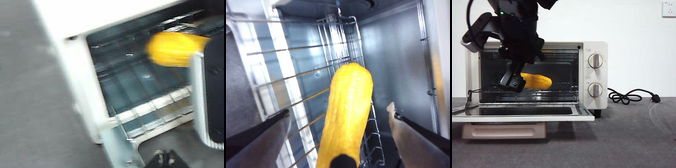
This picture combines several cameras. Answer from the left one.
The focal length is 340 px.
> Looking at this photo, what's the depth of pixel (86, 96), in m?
0.364 metres
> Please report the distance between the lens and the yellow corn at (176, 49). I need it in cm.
39.1 centimetres
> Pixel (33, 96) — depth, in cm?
54.0 centimetres
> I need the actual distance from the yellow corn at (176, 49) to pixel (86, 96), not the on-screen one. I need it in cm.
11.7 centimetres
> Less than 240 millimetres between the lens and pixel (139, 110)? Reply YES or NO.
NO
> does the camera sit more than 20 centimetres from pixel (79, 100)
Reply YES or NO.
YES
